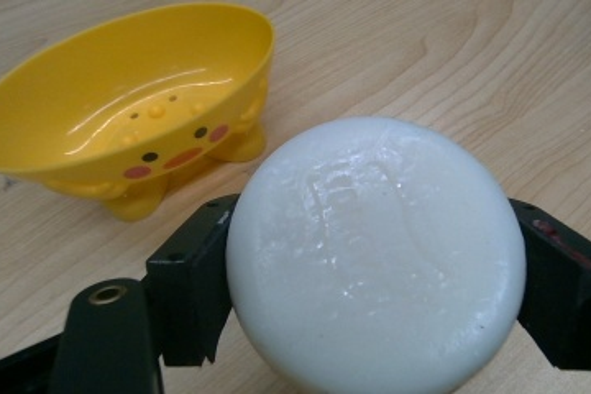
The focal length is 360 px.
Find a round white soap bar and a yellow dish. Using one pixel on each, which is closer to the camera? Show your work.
Round white soap bar: pixel (376, 255), depth ≈ 6.5 cm
Yellow dish: pixel (105, 89), depth ≈ 16.8 cm
Depths: 6.5 < 16.8
Answer: round white soap bar
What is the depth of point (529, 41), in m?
0.24
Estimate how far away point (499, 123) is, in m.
0.20
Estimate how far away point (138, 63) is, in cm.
17.1
